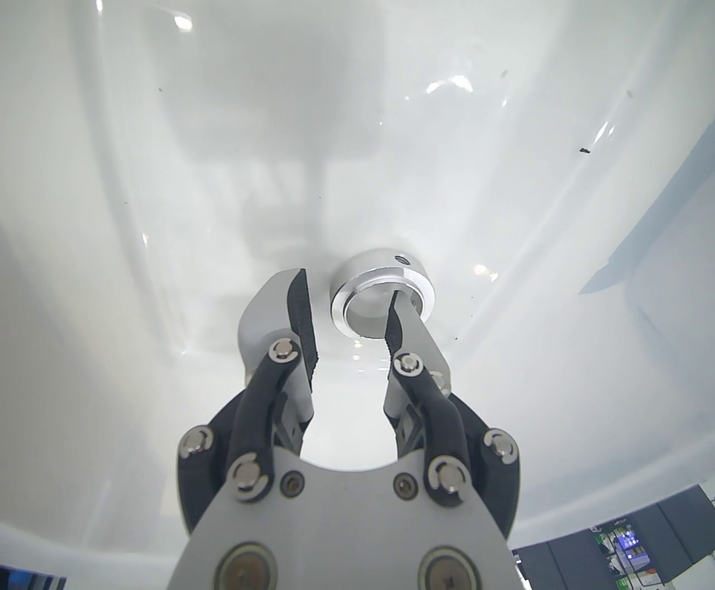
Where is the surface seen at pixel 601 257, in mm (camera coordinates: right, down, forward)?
(135, -22, 136)

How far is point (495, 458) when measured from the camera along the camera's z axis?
0.07 metres

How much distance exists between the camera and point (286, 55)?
0.07 meters

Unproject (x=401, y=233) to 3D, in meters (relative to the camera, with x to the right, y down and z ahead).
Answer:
(0.023, -0.029, 0.116)

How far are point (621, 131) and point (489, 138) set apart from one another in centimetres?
5.7

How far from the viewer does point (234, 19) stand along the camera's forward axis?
0.223 feet

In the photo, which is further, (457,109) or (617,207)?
(617,207)

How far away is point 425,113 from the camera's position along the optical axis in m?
0.09

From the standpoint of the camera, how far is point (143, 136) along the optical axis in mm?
83

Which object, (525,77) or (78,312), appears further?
(78,312)

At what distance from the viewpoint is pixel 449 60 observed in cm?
7.8

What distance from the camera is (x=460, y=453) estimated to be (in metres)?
0.06

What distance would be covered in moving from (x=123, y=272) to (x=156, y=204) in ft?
0.13

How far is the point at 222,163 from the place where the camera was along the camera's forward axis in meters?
0.09

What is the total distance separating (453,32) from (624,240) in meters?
0.14

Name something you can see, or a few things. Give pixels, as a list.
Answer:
- silver metal ring (380, 267)

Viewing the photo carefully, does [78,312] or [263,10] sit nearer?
[263,10]

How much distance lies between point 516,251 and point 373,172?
0.08 metres
